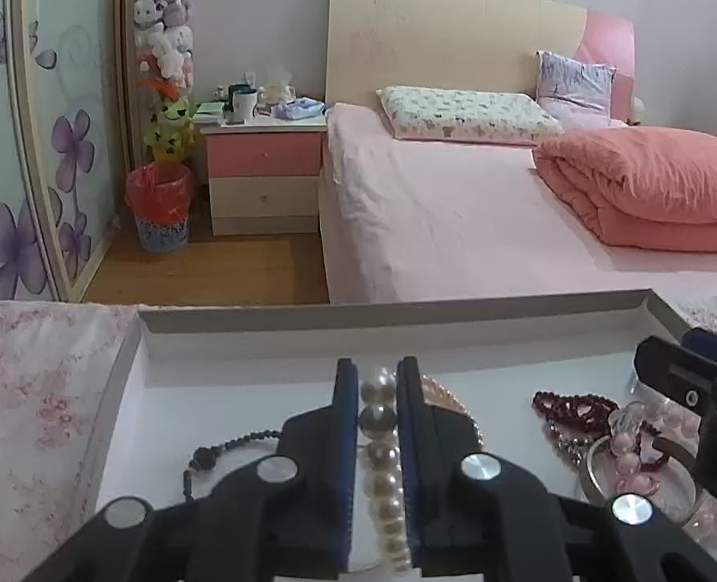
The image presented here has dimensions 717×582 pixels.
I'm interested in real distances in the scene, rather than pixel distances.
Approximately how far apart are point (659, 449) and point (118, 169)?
209.2 cm

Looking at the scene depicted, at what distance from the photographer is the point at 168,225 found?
1.691 m

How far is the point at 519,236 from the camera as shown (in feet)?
3.566

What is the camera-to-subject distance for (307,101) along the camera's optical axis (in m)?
1.826

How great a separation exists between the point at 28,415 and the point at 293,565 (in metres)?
0.221

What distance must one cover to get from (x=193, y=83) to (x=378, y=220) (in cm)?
125.9

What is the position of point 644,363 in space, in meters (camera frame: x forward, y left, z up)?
(0.154, -0.102, -0.028)

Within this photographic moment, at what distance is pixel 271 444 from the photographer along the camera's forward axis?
0.219m

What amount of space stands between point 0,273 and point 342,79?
1451 mm

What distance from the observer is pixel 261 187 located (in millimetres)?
1780

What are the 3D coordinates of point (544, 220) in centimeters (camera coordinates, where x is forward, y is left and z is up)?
(116.6, -46.7, 17.2)

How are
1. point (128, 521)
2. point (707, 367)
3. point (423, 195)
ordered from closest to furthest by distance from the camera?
point (128, 521) → point (707, 367) → point (423, 195)

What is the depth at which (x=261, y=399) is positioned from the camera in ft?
0.792

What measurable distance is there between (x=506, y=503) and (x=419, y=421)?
28mm

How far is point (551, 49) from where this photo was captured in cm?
186.9

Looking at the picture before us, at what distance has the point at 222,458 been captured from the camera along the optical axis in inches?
8.18

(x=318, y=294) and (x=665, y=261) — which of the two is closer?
(x=665, y=261)

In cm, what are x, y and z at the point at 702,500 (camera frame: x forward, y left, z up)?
(17.4, -15.9, -10.2)

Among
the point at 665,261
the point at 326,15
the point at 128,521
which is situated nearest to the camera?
the point at 128,521

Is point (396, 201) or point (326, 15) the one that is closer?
point (396, 201)

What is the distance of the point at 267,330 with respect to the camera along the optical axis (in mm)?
258

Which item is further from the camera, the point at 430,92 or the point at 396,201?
the point at 430,92

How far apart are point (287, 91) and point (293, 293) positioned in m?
0.828
